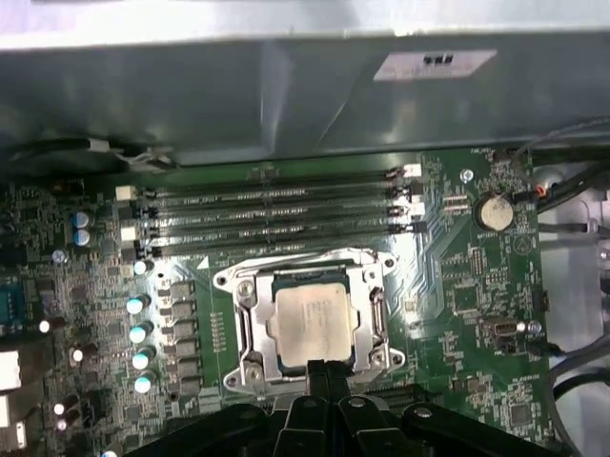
> Range to the spot at pixel (419, 287)?
It's 21.9 cm away.
> Is a coin battery in the frame?
Yep.
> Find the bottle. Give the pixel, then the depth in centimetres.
This photo doesn't show any bottle.
> Does the spot at pixel (541, 171) appear closer to the camera than the spot at pixel (363, 53) in this picture?
Nope.
